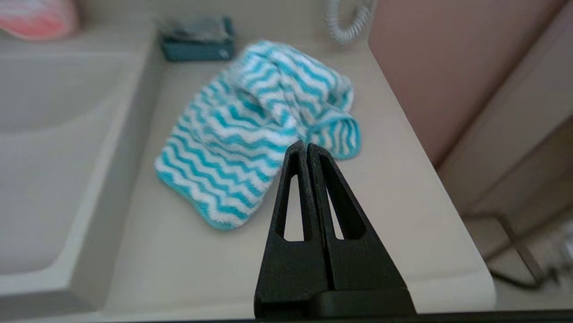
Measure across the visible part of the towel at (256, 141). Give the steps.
Physical span ≈ 21.4 cm
Opposite edges: (191, 202), (334, 70)
Span in pixels = √((334 - 191)² + (202 - 70)²) = 195 px
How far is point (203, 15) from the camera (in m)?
0.441
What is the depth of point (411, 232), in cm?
31.5
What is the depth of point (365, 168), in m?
0.363
